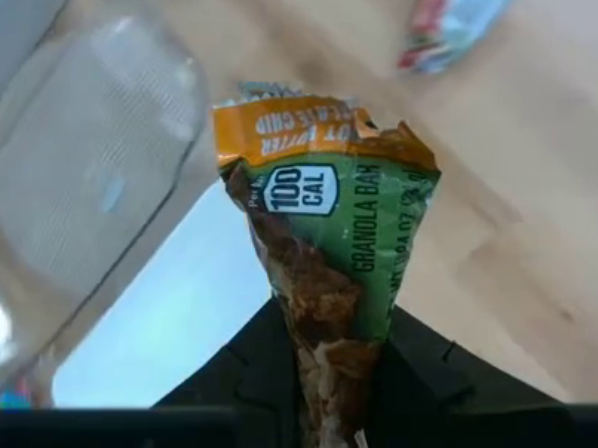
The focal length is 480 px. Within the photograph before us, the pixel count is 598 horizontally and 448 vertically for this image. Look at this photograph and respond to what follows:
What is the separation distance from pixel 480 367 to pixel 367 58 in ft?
0.878

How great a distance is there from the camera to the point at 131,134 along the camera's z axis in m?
0.339

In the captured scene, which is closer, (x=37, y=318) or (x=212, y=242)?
(x=212, y=242)

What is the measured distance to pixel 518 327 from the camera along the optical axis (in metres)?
0.305

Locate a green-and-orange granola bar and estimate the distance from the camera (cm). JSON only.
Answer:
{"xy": [330, 217], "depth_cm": 7.2}

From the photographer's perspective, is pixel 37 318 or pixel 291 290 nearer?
pixel 291 290

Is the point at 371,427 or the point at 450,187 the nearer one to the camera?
the point at 371,427

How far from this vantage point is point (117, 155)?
1.125 ft

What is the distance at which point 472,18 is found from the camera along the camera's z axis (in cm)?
27.5

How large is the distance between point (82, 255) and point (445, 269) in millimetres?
262

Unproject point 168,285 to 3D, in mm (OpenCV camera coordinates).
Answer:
(-84, 40, 309)

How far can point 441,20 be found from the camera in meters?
0.274

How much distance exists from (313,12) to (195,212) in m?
0.149

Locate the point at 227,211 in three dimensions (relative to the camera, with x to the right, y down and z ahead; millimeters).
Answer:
(-43, -8, 292)

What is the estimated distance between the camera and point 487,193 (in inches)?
11.80

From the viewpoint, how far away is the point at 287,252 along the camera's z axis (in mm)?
74

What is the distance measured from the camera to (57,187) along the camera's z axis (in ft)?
1.170

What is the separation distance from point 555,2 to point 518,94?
0.054m
